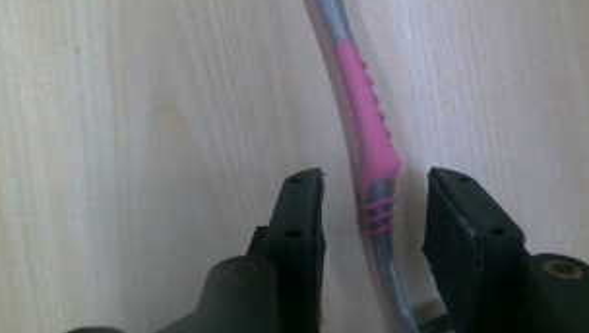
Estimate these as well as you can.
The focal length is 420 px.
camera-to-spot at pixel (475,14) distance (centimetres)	11.6
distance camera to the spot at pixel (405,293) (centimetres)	11.8
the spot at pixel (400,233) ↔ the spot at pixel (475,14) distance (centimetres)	6.6
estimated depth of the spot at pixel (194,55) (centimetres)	12.4
